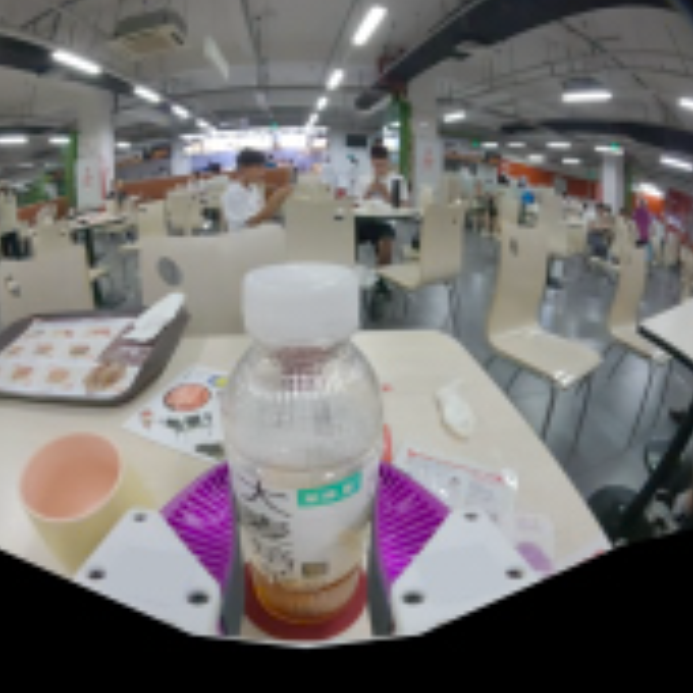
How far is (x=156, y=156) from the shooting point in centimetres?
608.0

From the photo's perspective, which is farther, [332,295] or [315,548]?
[315,548]

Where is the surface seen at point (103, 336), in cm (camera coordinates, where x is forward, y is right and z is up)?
(49.3, -40.0, 1.2)

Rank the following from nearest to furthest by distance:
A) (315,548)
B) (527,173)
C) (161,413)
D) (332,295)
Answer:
(332,295)
(315,548)
(161,413)
(527,173)

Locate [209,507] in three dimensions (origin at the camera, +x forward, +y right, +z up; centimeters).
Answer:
(9.9, -4.2, -5.2)

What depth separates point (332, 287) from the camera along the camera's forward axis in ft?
0.29

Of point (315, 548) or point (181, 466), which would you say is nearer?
point (315, 548)

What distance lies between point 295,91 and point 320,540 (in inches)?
325.67

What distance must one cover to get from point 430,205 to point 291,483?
1.77 m

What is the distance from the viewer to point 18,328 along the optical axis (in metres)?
0.48

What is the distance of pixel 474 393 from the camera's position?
424 mm

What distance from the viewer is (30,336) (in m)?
0.48

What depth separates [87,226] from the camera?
2.06 metres

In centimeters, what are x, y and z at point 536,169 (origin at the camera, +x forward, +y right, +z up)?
(668.9, 458.7, 399.7)

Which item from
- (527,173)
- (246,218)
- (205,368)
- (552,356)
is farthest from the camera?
(527,173)

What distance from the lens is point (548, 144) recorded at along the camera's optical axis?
20.681 ft

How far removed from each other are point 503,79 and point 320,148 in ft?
14.20

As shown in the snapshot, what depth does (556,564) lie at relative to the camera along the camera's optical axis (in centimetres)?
20.2

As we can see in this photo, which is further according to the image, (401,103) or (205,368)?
(401,103)

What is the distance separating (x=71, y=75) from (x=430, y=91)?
658.1 cm

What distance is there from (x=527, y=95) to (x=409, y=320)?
20.531 ft

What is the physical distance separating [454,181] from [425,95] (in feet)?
6.45

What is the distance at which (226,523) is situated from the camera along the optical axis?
93 millimetres
